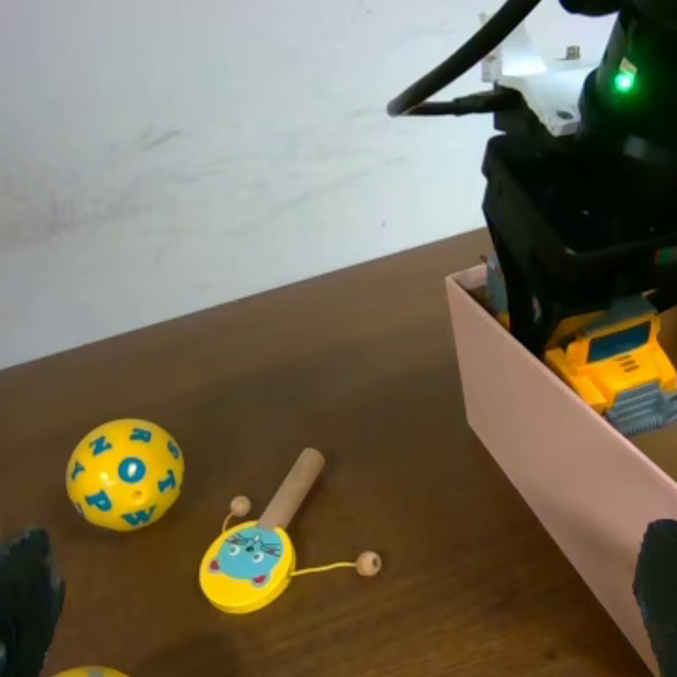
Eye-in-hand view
Query: Which direction, left or right as seen in the image, should the one-eyed yellow ball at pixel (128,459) be nudged to get it farther from the wooden handle?
Result: left
Query: In a mirror-image copy of the picture, is the wooden handle farther right than the one-eyed yellow ball?
Result: no
